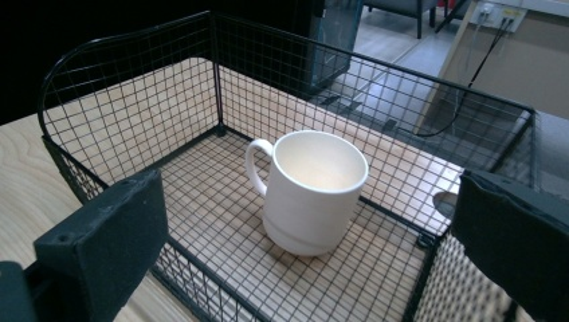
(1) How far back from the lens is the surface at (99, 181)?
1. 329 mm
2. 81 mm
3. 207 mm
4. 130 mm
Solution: 3
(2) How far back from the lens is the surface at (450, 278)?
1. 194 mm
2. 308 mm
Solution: 1
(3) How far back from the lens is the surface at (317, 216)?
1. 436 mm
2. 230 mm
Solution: 2
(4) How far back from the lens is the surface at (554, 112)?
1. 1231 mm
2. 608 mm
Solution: 1
